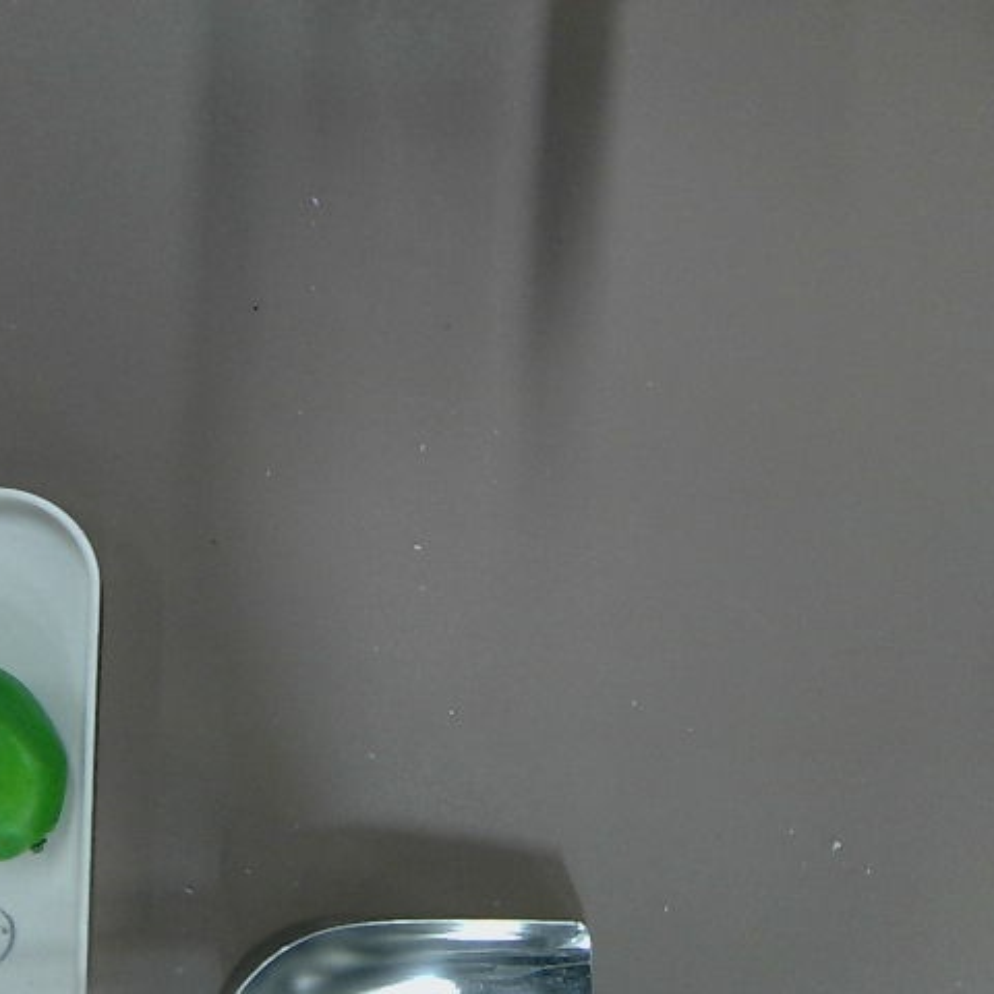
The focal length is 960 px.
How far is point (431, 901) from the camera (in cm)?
36.4
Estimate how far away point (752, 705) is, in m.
0.363
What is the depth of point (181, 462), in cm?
34.6
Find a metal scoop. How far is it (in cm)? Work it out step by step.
Location: (413, 953)
Endpoints: (268, 956), (591, 956)
Span in the image = 591 − 268 = 323 px
Physical span ≈ 12.3 cm
Distance from the camera = focal length × physical span / span in the image = 960 × 12.3 / 323 = 36.6 cm
